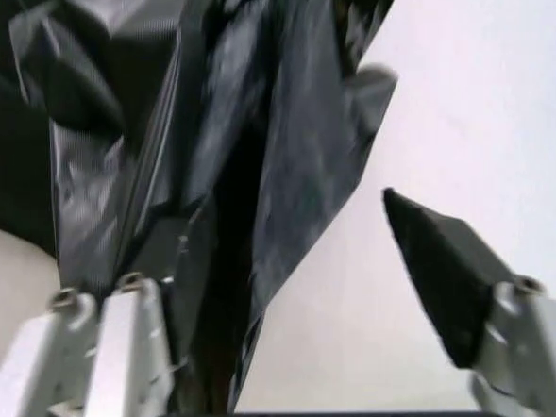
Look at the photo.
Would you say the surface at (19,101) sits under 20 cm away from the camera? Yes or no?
no
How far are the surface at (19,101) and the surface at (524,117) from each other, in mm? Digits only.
492
